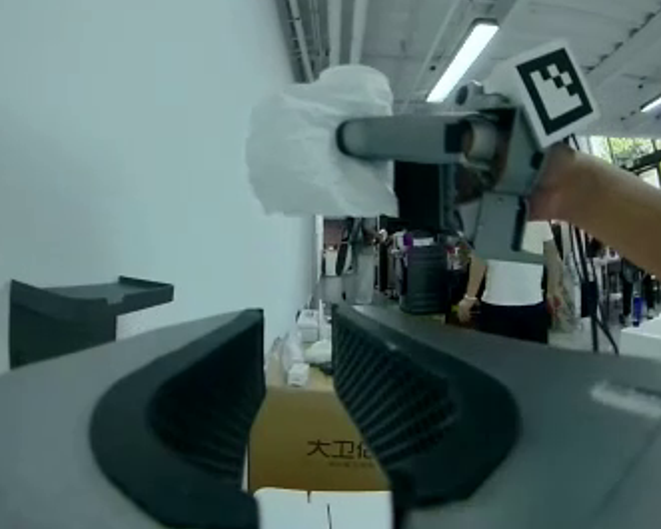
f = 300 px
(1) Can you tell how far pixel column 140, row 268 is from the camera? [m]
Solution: 0.452 m
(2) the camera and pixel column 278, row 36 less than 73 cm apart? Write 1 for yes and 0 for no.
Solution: 0
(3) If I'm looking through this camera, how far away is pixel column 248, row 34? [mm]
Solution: 880 mm
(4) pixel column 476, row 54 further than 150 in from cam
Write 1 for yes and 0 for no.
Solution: 0
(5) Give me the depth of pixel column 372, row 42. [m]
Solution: 2.149 m
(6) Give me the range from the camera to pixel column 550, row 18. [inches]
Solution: 66.8 in
